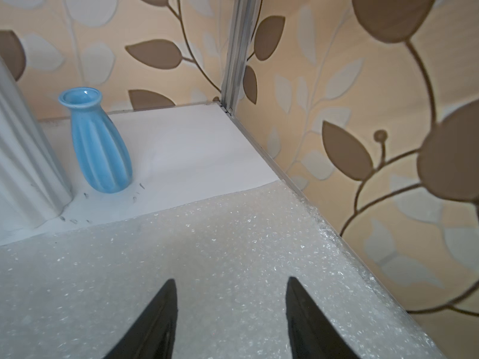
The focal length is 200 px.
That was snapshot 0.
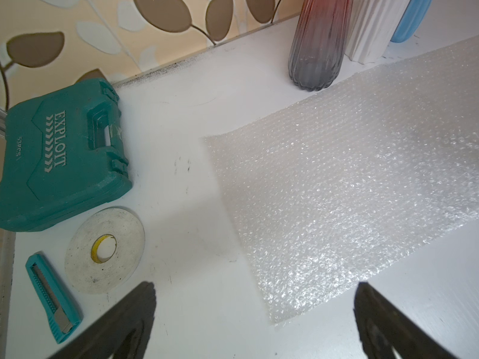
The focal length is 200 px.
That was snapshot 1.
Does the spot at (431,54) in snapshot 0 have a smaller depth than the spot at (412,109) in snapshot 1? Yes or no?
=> yes
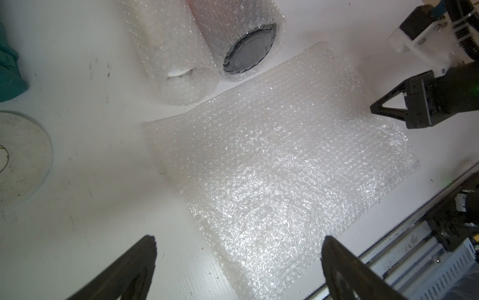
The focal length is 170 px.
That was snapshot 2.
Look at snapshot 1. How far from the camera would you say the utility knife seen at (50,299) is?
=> roughly 0.319 metres
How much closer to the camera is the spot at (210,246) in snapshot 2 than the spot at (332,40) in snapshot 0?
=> 0.055 metres
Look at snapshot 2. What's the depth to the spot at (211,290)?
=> roughly 0.237 metres
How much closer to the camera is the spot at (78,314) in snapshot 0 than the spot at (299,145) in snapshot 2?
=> 0.108 metres
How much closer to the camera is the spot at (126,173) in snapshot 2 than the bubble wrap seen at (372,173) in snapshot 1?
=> 0.069 metres
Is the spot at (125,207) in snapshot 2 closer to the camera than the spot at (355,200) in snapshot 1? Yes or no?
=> yes
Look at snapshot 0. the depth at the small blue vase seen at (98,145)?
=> roughly 0.235 metres
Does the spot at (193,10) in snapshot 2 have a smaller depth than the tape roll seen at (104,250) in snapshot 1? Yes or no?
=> yes
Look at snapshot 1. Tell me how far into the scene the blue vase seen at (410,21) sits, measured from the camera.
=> roughly 0.368 metres
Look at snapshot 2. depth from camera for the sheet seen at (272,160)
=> roughly 0.288 metres
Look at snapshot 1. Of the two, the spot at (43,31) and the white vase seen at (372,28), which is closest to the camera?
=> the white vase seen at (372,28)
